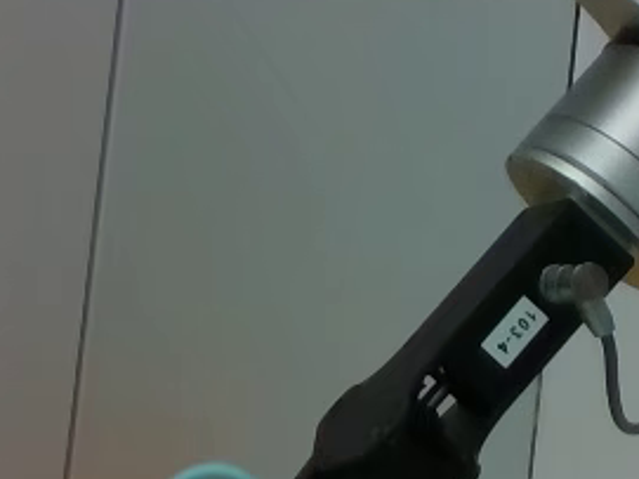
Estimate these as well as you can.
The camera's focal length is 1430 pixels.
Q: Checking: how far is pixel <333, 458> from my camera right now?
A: about 380 millimetres
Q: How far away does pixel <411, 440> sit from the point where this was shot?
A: about 372 millimetres
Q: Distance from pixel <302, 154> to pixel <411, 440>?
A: about 338 millimetres
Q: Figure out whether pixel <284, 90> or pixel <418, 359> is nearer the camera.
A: pixel <418, 359>
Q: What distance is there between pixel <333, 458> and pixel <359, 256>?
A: about 363 millimetres
